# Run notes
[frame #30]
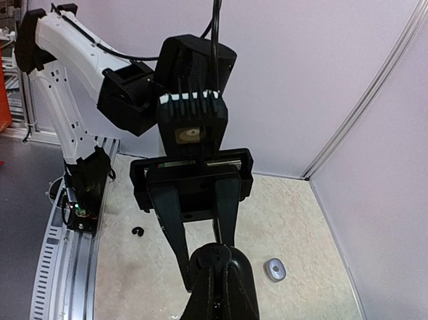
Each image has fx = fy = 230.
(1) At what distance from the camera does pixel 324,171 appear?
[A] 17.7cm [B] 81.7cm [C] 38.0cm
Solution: B
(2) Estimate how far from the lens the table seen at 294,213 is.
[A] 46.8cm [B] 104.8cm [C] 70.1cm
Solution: C
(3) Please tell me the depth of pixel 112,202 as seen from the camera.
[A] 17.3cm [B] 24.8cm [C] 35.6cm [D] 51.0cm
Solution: D
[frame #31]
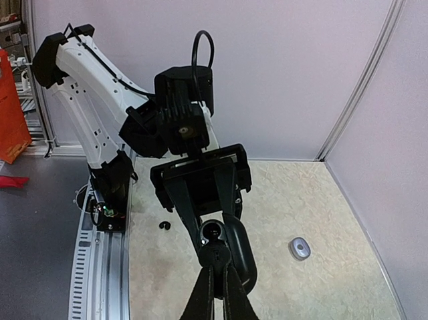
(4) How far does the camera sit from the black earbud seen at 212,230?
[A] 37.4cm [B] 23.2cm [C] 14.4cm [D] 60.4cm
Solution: C
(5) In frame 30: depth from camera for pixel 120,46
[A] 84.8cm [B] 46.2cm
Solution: B
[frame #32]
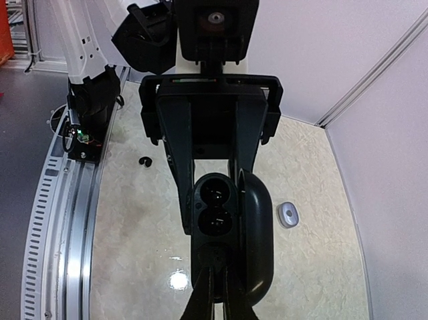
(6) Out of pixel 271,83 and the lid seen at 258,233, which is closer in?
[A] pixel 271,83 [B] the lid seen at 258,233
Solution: B
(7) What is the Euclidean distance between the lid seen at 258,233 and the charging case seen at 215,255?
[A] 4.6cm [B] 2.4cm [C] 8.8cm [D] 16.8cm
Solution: B
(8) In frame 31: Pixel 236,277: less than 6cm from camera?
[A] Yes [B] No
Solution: B
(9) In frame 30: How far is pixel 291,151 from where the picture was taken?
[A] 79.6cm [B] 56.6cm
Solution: A
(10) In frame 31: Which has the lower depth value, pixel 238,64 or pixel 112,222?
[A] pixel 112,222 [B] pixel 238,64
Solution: A
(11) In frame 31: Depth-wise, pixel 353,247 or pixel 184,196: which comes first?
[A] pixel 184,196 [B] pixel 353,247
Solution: A
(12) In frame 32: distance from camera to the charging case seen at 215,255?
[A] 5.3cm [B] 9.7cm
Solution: B
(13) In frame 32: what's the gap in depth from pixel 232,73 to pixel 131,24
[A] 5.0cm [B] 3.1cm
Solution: A
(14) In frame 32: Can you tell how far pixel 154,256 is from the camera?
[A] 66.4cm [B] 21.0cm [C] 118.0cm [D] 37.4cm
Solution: D
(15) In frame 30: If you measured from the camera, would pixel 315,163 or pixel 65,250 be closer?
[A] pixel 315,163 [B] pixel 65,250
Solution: B
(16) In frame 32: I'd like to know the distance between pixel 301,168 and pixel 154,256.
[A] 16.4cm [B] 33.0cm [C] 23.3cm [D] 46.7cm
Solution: D
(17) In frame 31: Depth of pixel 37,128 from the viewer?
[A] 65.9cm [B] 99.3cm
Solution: A
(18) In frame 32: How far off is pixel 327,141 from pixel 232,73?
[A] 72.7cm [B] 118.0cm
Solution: A
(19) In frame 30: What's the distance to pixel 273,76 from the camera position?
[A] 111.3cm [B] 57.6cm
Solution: B
